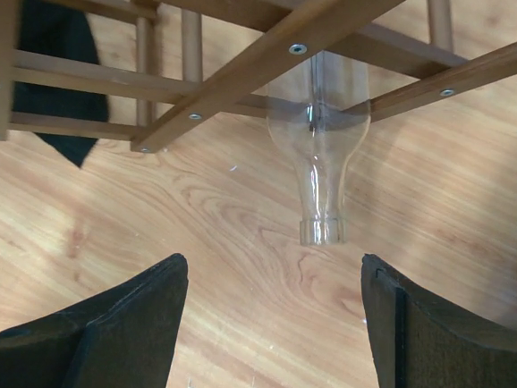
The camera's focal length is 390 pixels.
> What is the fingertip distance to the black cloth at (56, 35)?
0.342 m
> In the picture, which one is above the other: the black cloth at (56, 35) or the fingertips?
the black cloth at (56, 35)
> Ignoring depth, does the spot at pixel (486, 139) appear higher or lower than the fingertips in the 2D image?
higher
